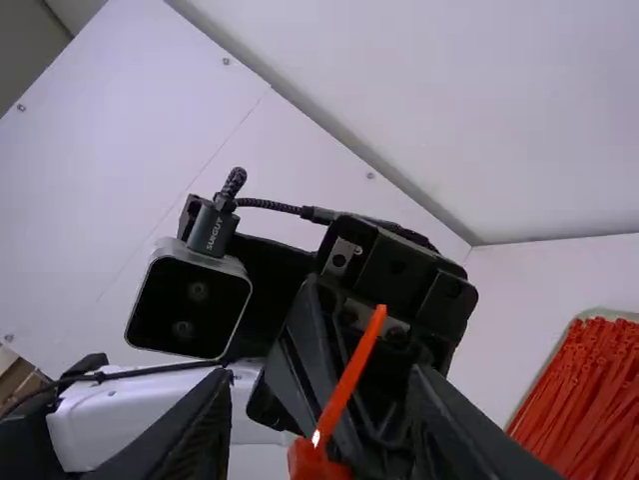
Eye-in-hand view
Pixel column 204, row 175 appears at a camera distance of 85.6 centimeters.
Comparing pixel column 120, row 353 and pixel column 613, row 39, the more distant object is pixel column 120, row 353.
Along the camera's viewing axis, pixel column 361, row 413 is 11.3 centimeters out.
Of pixel column 586, row 160 and pixel column 347, row 22, the one farther from the camera is pixel column 347, row 22.
The estimated depth of pixel column 389, row 238 from the camera is 16.7 centimeters.
The estimated distance from pixel column 389, row 238 to pixel column 120, row 353 is 81.2 centimeters.
